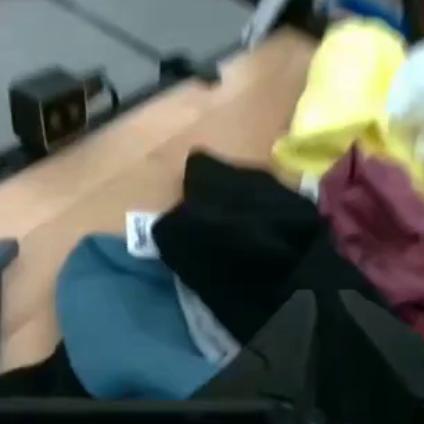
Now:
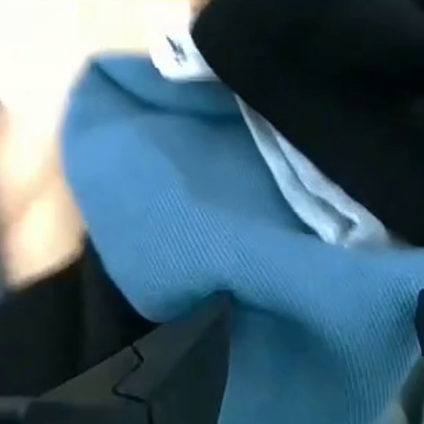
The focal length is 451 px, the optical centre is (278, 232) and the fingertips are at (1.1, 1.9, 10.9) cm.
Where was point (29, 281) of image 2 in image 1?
[17, 370]
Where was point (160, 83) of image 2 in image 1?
[127, 256]
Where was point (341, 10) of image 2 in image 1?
[233, 239]
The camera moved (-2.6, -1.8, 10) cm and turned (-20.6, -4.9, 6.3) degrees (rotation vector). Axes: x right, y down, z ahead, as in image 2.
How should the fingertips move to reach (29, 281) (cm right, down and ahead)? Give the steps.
Match in image 1: (17, 370)
Lens distortion: small
With the camera's turn undone = (17, 370) rotated by (20.6, 4.9, -6.3) degrees = (84, 225)
Shift in y = 225 - 281 = -56 px
Pixels from centre = 225 - 232 = -7 px
Depth = (focal length × move down - pixels from centre × move ahead) / shift = (451 × (-1.8) - (-7) × 10) / (-56) = (-811.8 - (-70)) / (-56) = -741.8 / (-56) = 13.2 cm
Right of the camera = (x - centre x) × depth / focal length = (29 - 278) × 13.2 / 451 = -7.3 cm
Down from the camera = (y - centre y) × depth / focal length = (281 - 232) × 13.2 / 451 = 1.4 cm
From the fingertips = (right, down, depth) - fingertips = (-7.3, 1.4, 13.2) - (1.1, 1.9, 10.9) = (-8.4, -0.5, 2.3) cm
Between the fingers? no
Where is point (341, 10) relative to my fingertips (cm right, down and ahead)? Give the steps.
Match in image 1: (233, 239)
Lens distortion: small
With the camera's turn undone = (233, 239) rotated by (20.6, 4.9, -6.3) degrees = (262, 74)
Shift in x = 262 - 341 = -79 px
Pixels from centre = 262 - 278 = -16 px
Depth = (focal length × move right - pixels from centre × move ahead) / shift = (451 × (-2.6) - (-16) × 10) / (-79) = (-1172.6 - (-160)) / (-79) = -1012.6 / (-79) = 12.8 cm
Right of the camera = (x - centre x) × depth / focal length = (341 - 278) × 12.8 / 451 = 1.8 cm
Down from the camera = (y - centre y) × depth / focal length = (10 - 232) × 12.8 / 451 = -6.3 cm
From the fingertips = (right, down, depth) - fingertips = (1.8, -6.3, 12.8) - (1.1, 1.9, 10.9) = (0.7, -8.2, 1.9) cm
Between the fingers? no
